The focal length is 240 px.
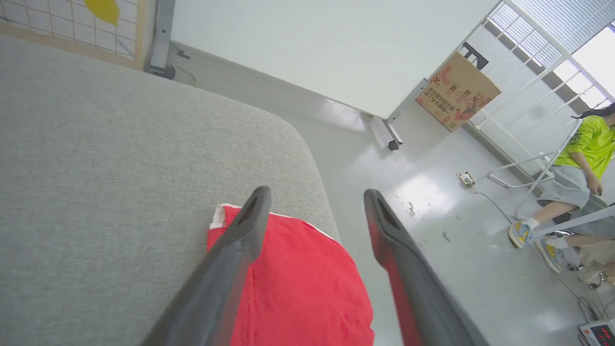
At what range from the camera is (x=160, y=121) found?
0.866 feet

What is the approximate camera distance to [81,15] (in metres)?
0.582

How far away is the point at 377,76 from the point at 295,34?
447 millimetres

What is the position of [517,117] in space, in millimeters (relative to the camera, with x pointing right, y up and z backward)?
(2112, 541, -2339)

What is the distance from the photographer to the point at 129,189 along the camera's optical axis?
0.201 metres

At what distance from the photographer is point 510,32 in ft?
6.945

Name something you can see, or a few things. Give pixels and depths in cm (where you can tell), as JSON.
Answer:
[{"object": "grey cushion", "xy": [95, 168], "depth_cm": 19.5}, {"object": "red shorts", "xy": [298, 283]}]

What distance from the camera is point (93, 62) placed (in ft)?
0.887

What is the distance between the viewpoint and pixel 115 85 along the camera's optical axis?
262 mm

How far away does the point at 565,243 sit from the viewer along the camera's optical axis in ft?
5.013

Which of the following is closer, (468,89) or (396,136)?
(396,136)

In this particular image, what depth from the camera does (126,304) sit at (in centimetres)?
15.5

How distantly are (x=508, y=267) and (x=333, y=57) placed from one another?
1420 millimetres

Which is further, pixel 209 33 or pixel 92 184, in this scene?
pixel 209 33

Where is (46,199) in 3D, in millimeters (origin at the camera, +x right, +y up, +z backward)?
(-190, -20, -164)

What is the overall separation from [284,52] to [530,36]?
8.075 feet

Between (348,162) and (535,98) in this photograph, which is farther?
(535,98)

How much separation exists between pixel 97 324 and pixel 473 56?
117.03 inches
